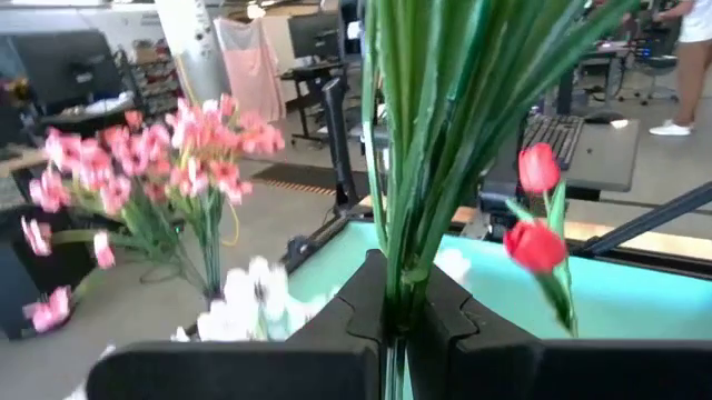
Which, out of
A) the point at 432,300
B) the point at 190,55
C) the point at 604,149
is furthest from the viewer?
the point at 190,55

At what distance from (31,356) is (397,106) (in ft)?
8.403

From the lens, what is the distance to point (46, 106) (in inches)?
97.19

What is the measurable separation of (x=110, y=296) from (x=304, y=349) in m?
2.735

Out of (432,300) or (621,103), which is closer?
(432,300)

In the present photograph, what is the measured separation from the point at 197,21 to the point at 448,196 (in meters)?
5.957

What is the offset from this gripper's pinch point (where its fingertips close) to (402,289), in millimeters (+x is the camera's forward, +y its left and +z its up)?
(-24, 0, -1)

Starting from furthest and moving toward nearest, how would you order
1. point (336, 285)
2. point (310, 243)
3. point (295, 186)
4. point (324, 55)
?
point (324, 55) > point (295, 186) > point (310, 243) > point (336, 285)

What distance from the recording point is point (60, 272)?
2100 mm

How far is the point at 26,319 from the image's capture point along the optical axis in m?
1.924

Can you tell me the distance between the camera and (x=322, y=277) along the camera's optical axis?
722mm

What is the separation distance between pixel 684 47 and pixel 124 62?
15.281 ft

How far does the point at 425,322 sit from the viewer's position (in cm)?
7.1

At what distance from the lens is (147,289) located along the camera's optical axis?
2239 millimetres

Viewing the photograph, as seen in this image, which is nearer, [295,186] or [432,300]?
[432,300]

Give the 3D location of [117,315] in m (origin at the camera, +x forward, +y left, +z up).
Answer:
(2.048, 1.389, -0.642)

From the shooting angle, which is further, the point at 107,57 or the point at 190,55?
the point at 190,55

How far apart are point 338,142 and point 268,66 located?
323.8 centimetres

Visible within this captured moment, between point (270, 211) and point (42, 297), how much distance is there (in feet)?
5.047

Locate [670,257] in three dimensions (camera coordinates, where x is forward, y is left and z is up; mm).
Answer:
(634, -554, -96)

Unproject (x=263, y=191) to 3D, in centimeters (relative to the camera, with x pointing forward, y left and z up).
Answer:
(346.3, 92.3, 11.2)

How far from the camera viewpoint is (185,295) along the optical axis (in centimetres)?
215.2

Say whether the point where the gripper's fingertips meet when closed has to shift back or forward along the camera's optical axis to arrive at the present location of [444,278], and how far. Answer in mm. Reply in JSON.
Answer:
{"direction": "back", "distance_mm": 25}

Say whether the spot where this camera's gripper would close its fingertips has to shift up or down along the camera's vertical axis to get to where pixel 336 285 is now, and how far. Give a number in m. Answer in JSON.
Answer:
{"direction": "down", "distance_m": 0.138}

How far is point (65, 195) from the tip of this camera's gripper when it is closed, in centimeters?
39.0

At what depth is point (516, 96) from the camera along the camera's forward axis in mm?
74

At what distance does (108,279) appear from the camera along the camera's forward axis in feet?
7.842
